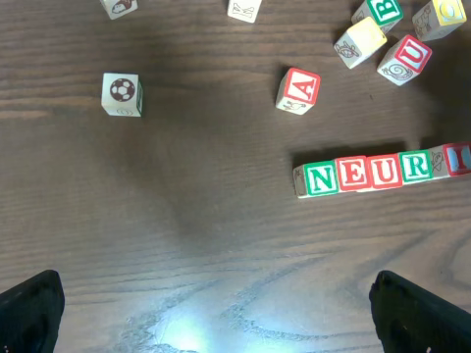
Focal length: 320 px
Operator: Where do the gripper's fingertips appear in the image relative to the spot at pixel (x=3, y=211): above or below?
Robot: Below
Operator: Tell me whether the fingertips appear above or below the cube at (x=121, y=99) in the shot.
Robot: Below
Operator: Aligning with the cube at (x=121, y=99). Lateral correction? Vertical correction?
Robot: Left by 8.0 centimetres, up by 1.1 centimetres
